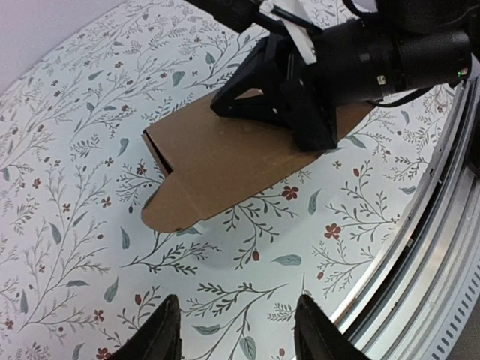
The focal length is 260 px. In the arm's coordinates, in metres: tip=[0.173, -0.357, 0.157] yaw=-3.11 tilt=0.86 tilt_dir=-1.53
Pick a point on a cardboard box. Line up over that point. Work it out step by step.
Cardboard box: pixel (217, 161)
Going straight down, the gripper lands at: (240, 295)
Gap right in the picture ≈ -0.017 m
Gap up in the picture ≈ 0.099 m
Picture right, in the arm's axes = (cos(yaw), sin(yaw)) = (cos(-3.11), sin(-3.11)) = (-1.000, -0.032)
Picture up, in the arm's axes = (-sin(yaw), cos(yaw)) = (0.032, -1.000)
Move = gap right × picture right + gap up × picture up = -0.017 × (-1.000, -0.032) + 0.099 × (0.032, -1.000) = (0.020, -0.098) m
Target = tip + move = (0.173, -0.357) + (0.020, -0.098) = (0.193, -0.455) m
Distance to move = √(0.020² + (-0.098)²) = 0.100 m
Lined up to begin with (within 0.02 m)? 0.100 ≥ 0.02, so no
